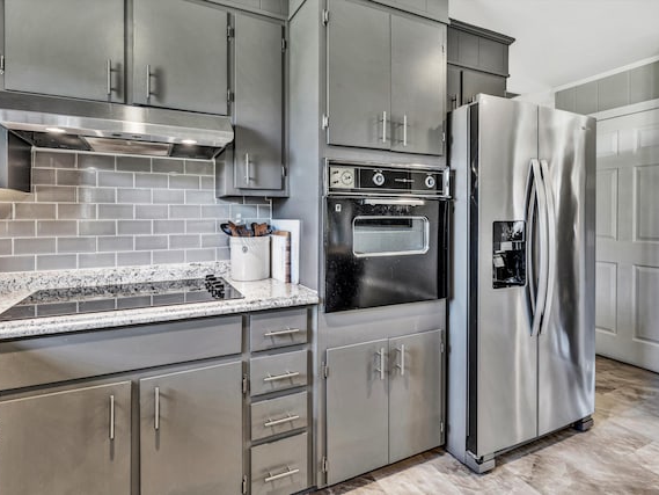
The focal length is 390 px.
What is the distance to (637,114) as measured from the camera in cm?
333

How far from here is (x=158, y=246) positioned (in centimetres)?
218

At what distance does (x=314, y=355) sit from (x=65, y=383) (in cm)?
96

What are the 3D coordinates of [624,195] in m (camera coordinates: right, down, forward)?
(2.62, -0.46, 3.44)

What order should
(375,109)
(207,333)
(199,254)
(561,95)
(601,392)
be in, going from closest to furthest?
(207,333)
(375,109)
(199,254)
(601,392)
(561,95)

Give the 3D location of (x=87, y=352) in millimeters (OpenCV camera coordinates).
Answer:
(-863, 377, 1414)

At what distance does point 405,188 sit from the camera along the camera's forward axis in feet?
6.45

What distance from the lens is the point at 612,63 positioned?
3354 mm

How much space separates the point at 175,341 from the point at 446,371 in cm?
142

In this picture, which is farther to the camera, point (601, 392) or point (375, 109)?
point (601, 392)

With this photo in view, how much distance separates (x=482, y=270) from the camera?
1986 millimetres

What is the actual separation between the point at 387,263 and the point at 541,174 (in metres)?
0.98

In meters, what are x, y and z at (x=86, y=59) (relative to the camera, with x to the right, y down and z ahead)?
(-1.06, -0.82, 1.73)

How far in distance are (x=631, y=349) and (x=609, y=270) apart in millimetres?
716

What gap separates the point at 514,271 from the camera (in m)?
2.07

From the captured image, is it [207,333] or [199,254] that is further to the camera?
[199,254]

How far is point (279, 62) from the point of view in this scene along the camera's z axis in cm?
211

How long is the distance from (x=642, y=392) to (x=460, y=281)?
208cm

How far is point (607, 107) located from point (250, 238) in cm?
351

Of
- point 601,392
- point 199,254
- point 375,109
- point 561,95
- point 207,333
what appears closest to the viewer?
point 207,333

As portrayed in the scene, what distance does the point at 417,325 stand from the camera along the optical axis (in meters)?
2.05

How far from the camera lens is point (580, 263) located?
2293 mm

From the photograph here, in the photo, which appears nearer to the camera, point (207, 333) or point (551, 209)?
point (207, 333)
